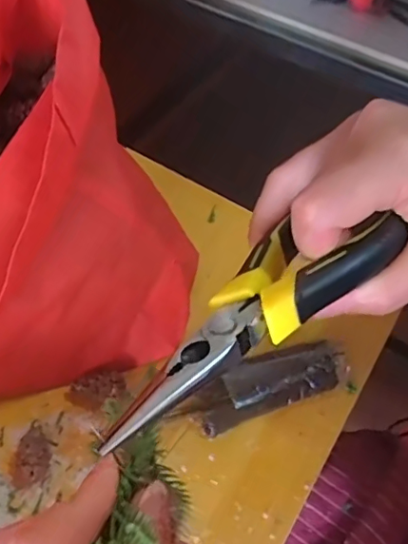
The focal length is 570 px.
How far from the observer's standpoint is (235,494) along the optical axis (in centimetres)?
37.0

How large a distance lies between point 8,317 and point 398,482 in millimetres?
300

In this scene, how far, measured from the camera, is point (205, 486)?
14.49 inches

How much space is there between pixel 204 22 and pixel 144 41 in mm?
121

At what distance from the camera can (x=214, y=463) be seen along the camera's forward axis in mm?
379

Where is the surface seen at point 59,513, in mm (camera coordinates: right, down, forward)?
(-41, 68, 157)

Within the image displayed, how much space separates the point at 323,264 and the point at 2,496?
0.858 feet

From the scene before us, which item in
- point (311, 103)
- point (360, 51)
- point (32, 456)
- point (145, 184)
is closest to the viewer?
point (32, 456)

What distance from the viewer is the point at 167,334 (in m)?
0.414

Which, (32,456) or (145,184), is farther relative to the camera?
(145,184)

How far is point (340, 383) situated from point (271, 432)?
6.3 centimetres

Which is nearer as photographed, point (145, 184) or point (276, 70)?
point (145, 184)

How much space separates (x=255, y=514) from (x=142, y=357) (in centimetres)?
12.9

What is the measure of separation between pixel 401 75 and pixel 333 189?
18.46 inches

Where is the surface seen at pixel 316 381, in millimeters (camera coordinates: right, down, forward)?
(80, 79, 411)

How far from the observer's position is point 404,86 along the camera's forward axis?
1.954 feet

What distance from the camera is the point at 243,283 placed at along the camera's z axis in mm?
208

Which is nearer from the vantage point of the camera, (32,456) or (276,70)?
(32,456)

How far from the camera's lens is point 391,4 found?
0.657 metres

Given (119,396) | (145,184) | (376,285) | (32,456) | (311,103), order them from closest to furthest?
(376,285) < (32,456) < (119,396) < (145,184) < (311,103)

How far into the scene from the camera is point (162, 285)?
394 millimetres

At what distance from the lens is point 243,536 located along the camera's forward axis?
353 mm

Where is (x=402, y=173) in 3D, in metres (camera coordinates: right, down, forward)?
(0.068, -0.034, 0.198)
